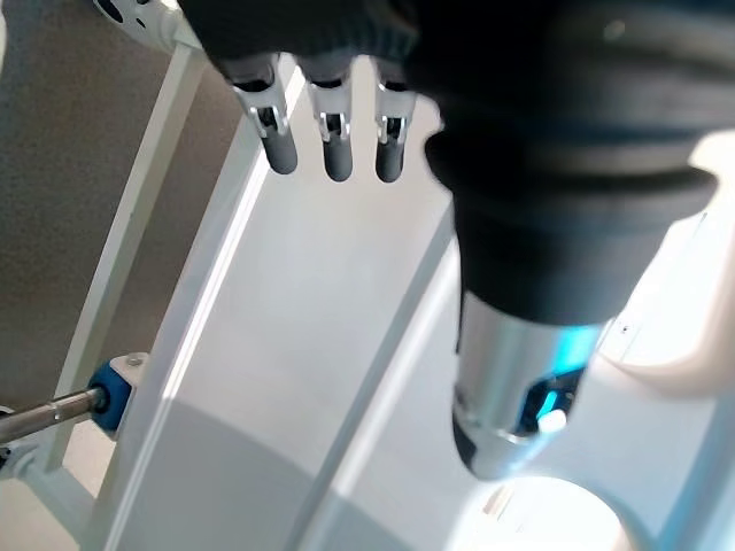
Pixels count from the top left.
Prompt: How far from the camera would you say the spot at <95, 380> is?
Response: 12.2 in

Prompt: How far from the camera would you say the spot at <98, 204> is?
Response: 20.1 in

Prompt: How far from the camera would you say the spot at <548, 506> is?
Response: 6.3 in

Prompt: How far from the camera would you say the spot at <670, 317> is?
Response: 6.6 in

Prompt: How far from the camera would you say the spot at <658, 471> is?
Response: 5.7 in

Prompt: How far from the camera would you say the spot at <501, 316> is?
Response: 2.6 in

